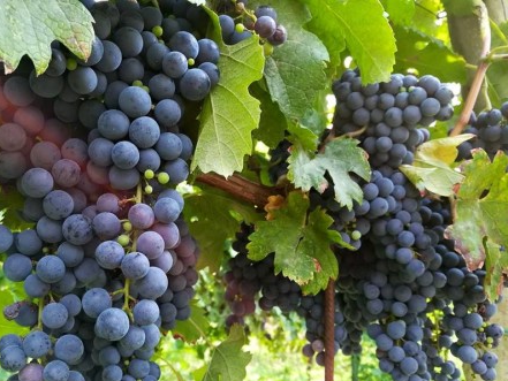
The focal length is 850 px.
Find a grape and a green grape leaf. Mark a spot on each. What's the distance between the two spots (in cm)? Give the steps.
Grape: at (112, 325), depth ≈ 38.5 cm
Green grape leaf: at (229, 108), depth ≈ 43.2 cm
Offset in the image plane ≈ 11.8 cm
Depth offset = 43.2 − 38.5 = 4.7 cm
Total distance = √(offset in the image plane² + depth offset²) = √(11.8² + 4.7²) = 12.7 cm
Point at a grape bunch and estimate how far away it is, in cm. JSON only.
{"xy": [388, 257], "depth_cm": 55.1}
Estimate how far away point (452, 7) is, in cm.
62.7
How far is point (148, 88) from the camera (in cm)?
41.2
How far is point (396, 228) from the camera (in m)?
0.537
